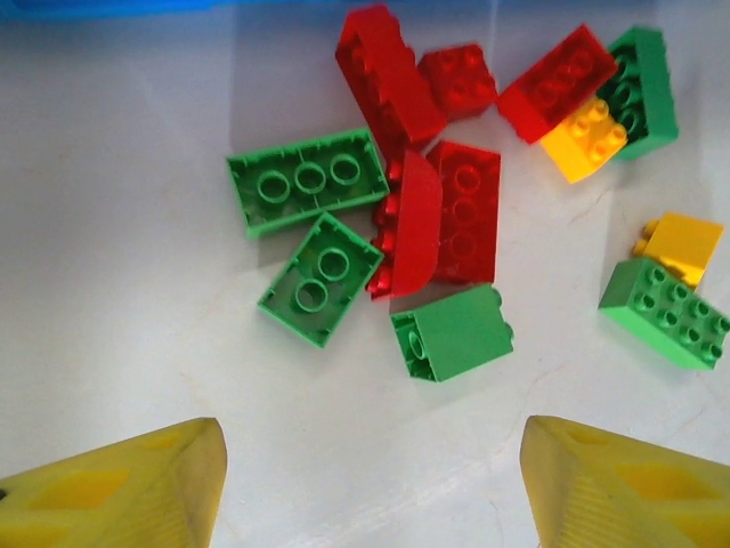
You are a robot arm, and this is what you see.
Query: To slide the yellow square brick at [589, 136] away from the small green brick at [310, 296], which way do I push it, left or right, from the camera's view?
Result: right
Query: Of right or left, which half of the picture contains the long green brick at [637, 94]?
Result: right
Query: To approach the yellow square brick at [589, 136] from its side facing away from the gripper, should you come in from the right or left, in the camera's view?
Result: right
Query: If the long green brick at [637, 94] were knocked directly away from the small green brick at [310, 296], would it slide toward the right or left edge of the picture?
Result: right
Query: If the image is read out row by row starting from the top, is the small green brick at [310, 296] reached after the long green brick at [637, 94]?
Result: yes
